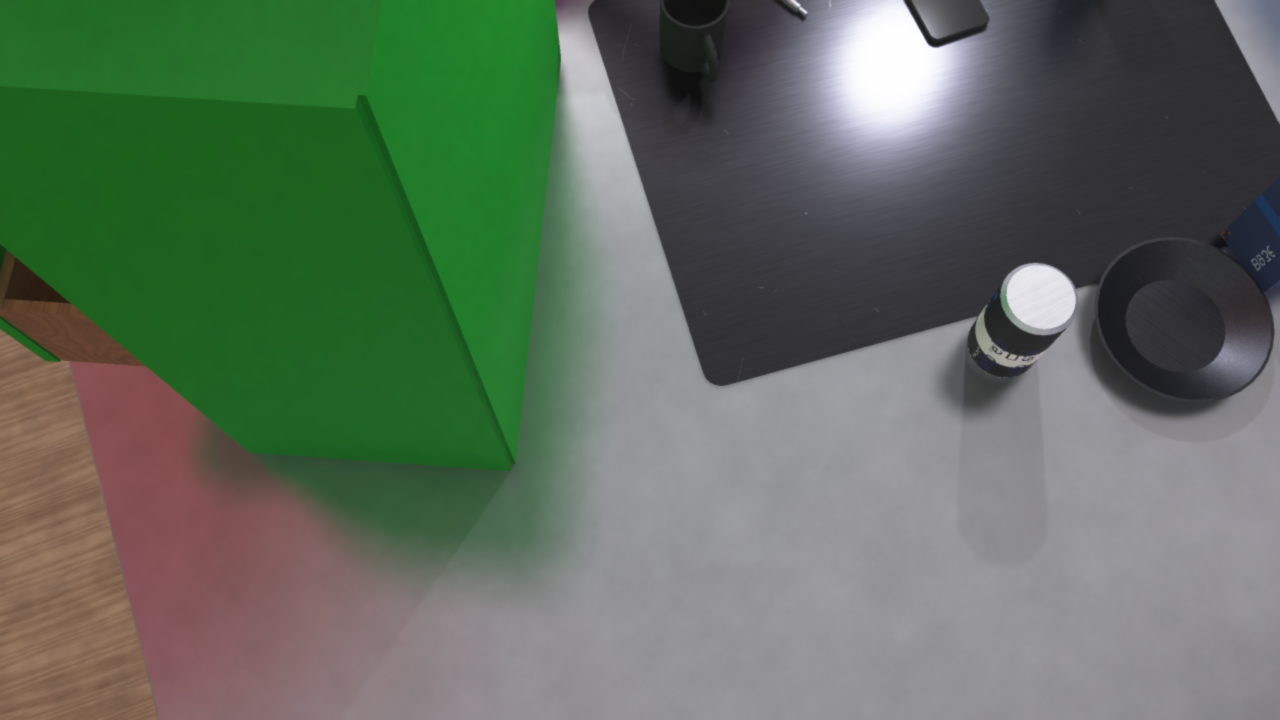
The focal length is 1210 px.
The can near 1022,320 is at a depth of 40 inches.
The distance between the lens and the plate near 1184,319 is 45 inches.
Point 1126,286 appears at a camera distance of 45 inches.
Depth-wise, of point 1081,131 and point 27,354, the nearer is point 1081,131.
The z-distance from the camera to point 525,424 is 44 inches.
